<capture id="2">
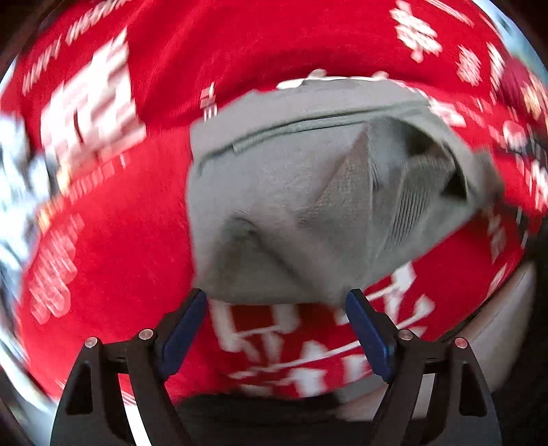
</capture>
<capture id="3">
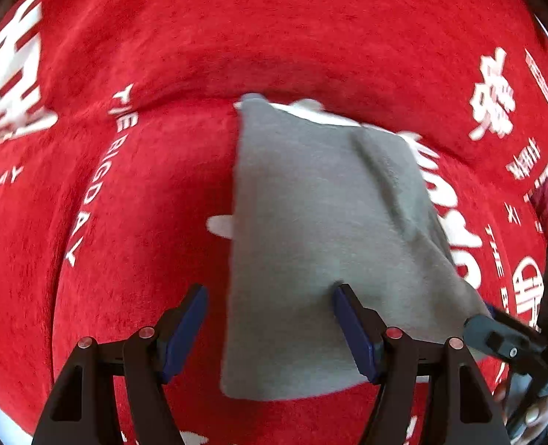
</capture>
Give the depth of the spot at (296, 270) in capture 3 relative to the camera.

The depth is 136mm.

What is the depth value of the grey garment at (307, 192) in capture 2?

Roughly 213mm.

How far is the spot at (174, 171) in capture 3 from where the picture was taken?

Its depth is about 222mm.

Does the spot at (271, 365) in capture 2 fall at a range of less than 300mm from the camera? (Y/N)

Y

